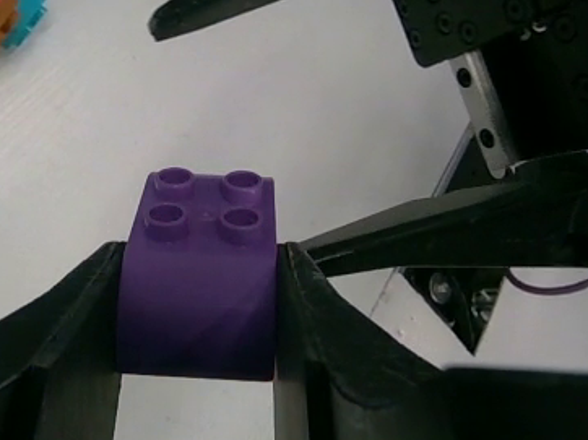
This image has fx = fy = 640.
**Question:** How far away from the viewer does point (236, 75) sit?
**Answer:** Roughly 49.7 cm.

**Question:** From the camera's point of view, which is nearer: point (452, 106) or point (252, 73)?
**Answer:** Point (252, 73).

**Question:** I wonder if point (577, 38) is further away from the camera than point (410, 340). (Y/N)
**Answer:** N.

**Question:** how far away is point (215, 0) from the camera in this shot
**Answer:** Roughly 15.4 cm.

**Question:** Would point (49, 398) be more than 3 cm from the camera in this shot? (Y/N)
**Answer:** Y.

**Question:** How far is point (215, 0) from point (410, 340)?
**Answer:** Roughly 46.9 cm.

